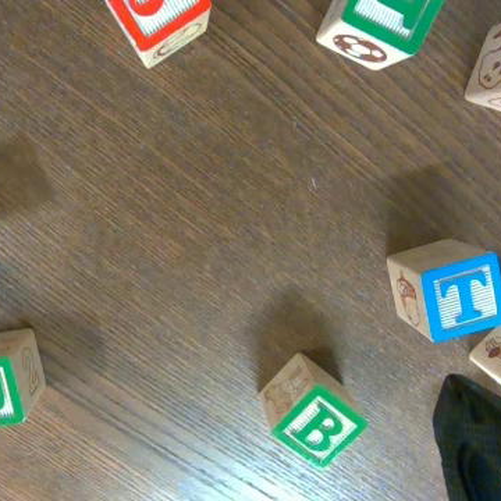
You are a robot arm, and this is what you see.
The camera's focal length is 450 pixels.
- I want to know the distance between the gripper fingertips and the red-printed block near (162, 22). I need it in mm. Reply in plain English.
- Distance from the fingertips to the red-printed block near (162, 22): 128 millimetres.
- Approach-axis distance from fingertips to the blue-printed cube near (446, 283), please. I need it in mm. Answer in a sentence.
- In the pointing direction, the distance still to close between the jaws and the blue-printed cube near (446, 283) is 81 millimetres.
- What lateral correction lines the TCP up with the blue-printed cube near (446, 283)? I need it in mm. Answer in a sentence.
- The arm's lateral step to align the jaws with the blue-printed cube near (446, 283) is 102 millimetres to the right.
